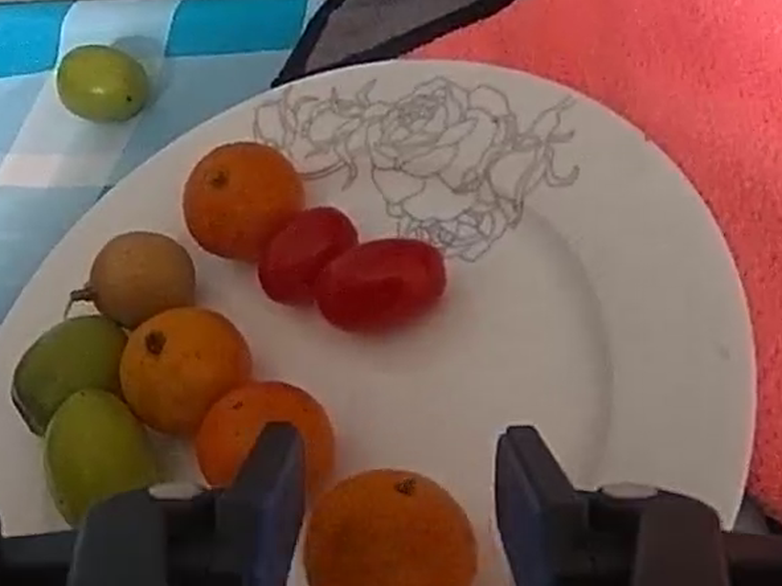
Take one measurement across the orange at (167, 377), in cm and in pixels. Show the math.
True size ~ 3.1 cm
Endpoints: (133, 410), (228, 320)
Size in pixels = sqrt((228 - 133)**2 + (410 - 320)**2) = 131 px
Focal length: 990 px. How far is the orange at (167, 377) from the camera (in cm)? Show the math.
Depth = focal length * true size / size in pixels = 990 * 3.1 / 131 = 23.4 cm
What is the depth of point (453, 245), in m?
0.24
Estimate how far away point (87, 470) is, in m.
0.21
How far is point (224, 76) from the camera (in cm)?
33.1
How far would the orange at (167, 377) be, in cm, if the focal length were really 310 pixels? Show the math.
Depth = focal length * true size / size in pixels = 310 * 3.1 / 131 = 7.3 cm
